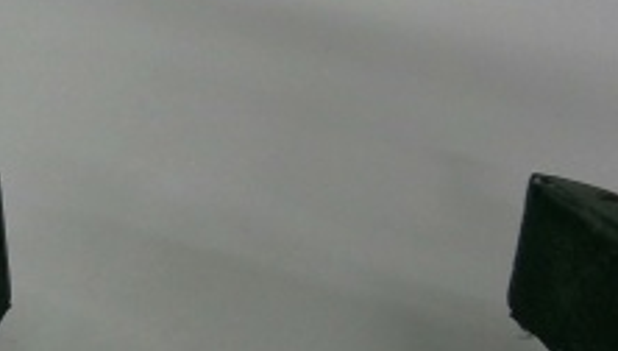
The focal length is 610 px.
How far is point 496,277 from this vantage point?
0.127 m

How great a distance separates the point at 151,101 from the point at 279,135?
0.031 m

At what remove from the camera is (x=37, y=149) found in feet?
0.422

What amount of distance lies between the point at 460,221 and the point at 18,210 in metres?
0.093

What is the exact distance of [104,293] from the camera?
0.116 m

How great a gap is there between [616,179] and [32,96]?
0.131 meters

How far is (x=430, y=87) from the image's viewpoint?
148mm

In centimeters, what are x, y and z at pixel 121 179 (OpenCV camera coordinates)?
(-4.1, 0.1, 12.8)

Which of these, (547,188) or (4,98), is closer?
(547,188)

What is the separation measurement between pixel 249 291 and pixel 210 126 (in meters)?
0.039

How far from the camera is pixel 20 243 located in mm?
118

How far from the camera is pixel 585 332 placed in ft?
0.274

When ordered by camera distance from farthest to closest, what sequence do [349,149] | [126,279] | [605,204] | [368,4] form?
[368,4] → [349,149] → [126,279] → [605,204]

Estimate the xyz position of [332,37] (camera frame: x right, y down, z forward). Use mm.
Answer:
(5, -34, 152)

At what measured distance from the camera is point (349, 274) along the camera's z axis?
12.4 centimetres

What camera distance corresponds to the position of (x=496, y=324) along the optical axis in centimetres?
12.2

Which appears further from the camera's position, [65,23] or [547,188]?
[65,23]

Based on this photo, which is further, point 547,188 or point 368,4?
point 368,4

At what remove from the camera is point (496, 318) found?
0.404 feet

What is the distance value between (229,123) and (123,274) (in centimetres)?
4.2

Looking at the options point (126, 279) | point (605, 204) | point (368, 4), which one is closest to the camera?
point (605, 204)

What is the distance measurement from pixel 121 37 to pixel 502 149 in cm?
9.3

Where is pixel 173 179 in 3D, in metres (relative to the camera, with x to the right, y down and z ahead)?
(-0.029, 0.001, 0.129)
